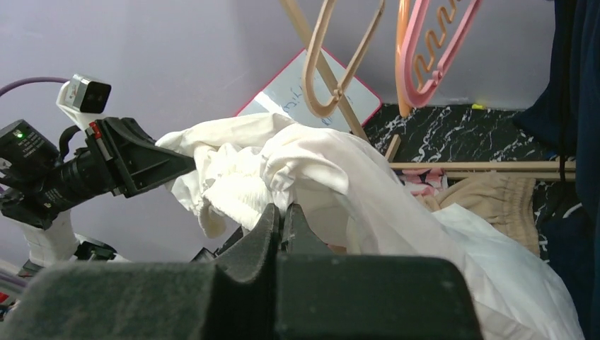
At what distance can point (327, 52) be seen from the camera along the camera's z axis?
946 mm

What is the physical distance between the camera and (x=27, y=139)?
34.9 cm

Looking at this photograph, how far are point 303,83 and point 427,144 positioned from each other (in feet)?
1.71

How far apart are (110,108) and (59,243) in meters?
0.37

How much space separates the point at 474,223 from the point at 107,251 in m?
0.69

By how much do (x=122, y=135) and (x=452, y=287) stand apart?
0.41 metres

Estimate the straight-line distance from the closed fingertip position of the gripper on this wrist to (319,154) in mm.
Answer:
32

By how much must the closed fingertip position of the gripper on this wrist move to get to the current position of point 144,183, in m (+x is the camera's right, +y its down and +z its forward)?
(-0.186, -0.004, 0.230)

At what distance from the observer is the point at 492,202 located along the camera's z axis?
0.54 metres

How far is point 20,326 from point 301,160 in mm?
119

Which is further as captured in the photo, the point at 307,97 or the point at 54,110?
the point at 54,110

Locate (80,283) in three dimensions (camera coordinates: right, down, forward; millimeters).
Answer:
(-23, 12, 32)

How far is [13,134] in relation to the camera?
0.34m

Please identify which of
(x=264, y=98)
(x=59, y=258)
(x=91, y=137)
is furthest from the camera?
(x=264, y=98)

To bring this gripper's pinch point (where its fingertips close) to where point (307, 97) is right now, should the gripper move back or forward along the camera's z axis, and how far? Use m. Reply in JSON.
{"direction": "forward", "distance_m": 0.226}

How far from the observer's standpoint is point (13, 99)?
0.64 meters

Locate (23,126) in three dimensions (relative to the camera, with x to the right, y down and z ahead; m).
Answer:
(-0.318, -0.054, 0.348)

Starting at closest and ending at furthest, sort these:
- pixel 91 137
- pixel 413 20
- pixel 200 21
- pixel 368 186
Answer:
1. pixel 368 186
2. pixel 413 20
3. pixel 91 137
4. pixel 200 21

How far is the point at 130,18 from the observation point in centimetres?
72.2

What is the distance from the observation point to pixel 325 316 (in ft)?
0.10

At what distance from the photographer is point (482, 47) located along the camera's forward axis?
2.266 feet

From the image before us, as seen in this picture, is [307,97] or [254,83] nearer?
[307,97]

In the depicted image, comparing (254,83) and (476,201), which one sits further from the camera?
(254,83)

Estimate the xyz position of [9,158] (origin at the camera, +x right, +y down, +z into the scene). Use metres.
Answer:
(-0.328, -0.017, 0.342)

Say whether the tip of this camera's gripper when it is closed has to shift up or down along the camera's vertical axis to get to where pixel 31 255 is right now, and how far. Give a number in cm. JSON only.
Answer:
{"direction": "down", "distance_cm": 12.2}

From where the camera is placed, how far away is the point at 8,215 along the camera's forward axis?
39.3cm

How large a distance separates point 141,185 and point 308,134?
0.30 metres
